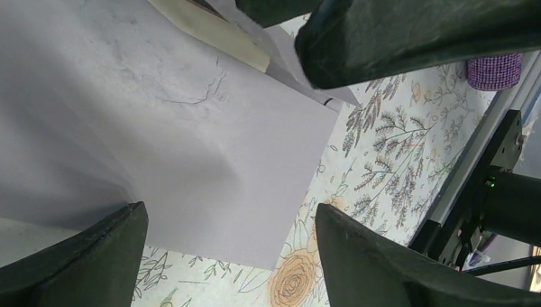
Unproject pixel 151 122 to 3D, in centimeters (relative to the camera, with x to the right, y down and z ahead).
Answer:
(-4.6, -1.2, 14.5)

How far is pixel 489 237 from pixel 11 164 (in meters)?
0.490

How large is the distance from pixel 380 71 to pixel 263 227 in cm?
13.9

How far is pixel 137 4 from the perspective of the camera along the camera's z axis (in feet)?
0.434

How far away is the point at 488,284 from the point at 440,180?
0.300 meters

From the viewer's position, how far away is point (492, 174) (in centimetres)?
40.0

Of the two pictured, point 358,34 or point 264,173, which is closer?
point 358,34

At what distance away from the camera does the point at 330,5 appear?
2.76 inches

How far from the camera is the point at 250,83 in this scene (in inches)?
6.94

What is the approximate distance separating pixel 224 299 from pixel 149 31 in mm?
132

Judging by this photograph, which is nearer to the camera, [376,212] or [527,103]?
[376,212]

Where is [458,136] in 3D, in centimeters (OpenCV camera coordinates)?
(16.6, -1.5, 36.3)

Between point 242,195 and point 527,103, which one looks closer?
point 242,195

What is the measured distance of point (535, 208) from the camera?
1.202 ft

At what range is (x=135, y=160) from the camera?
14.3 cm

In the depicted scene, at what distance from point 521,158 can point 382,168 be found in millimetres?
326

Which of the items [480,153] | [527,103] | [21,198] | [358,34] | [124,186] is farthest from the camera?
[527,103]

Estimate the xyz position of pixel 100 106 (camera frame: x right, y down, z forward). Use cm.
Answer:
(-5.9, -1.6, 13.0)

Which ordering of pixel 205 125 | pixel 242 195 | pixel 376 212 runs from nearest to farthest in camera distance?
1. pixel 205 125
2. pixel 242 195
3. pixel 376 212

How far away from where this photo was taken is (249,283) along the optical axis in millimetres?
204

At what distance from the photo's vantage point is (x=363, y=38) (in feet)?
0.236

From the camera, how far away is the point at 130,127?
13.9cm

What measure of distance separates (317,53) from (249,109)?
0.108 m
